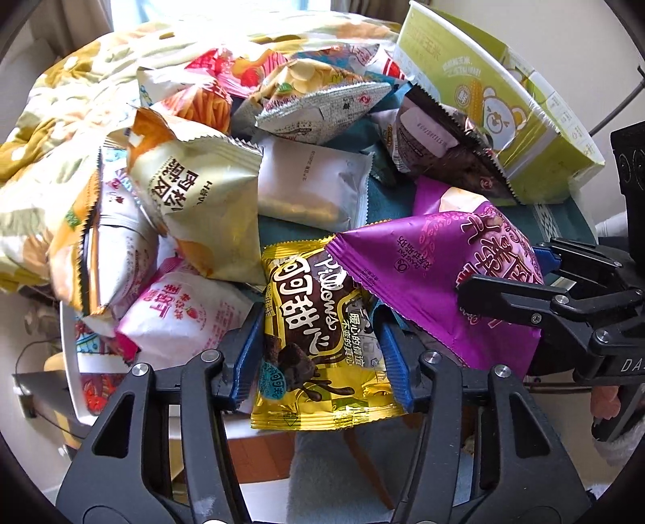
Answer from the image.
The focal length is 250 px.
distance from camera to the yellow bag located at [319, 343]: 11.0 centimetres
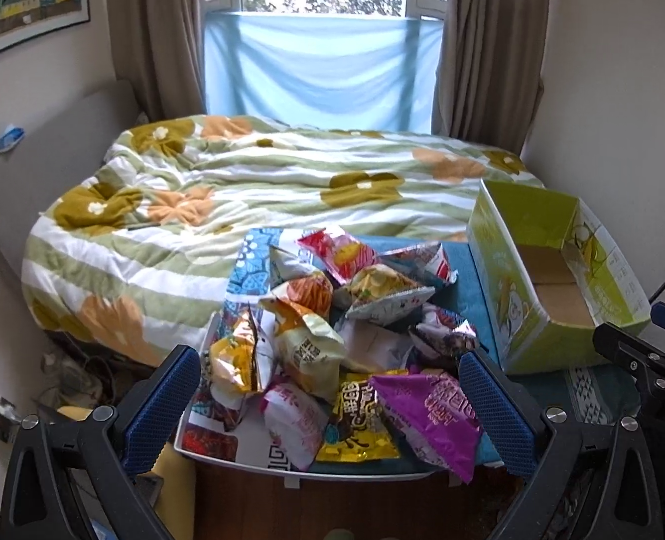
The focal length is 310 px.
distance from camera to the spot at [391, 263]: 43.4 centimetres
